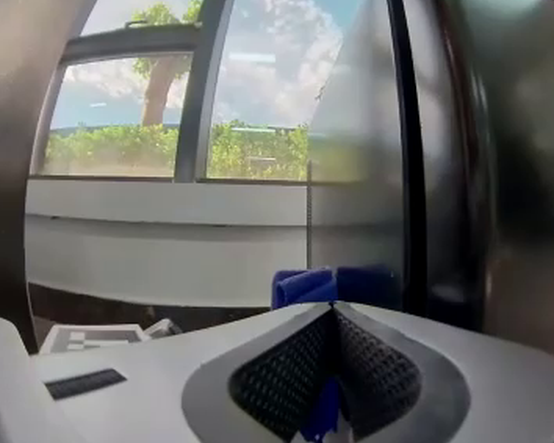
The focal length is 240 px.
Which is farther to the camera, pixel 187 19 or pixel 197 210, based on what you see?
pixel 187 19

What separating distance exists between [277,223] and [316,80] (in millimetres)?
728

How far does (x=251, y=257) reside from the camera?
583 mm

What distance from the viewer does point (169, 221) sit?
55.3cm

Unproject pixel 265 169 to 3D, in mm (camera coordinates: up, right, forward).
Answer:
(198, -49, 912)

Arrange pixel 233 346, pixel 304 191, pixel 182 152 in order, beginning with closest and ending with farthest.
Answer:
1. pixel 233 346
2. pixel 304 191
3. pixel 182 152

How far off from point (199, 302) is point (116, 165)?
0.693 m

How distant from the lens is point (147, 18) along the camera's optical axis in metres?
0.843

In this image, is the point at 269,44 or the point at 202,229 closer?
the point at 202,229

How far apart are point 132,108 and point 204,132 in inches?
14.52

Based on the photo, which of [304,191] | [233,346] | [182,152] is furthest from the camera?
[182,152]

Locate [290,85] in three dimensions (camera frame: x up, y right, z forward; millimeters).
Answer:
(574, 37, 903)

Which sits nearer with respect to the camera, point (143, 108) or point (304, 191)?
point (304, 191)

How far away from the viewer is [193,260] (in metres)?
0.580

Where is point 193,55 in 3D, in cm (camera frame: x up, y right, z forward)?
(63.6, -36.5, 80.8)

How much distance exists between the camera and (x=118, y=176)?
2.905 feet

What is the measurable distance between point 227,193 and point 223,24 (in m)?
0.813

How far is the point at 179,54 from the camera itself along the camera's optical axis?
86.2cm

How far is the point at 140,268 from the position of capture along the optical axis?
0.577 meters

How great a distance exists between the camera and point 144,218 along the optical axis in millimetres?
551

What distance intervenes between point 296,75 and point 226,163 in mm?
483

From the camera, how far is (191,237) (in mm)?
576

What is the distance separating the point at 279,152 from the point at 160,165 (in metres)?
0.466
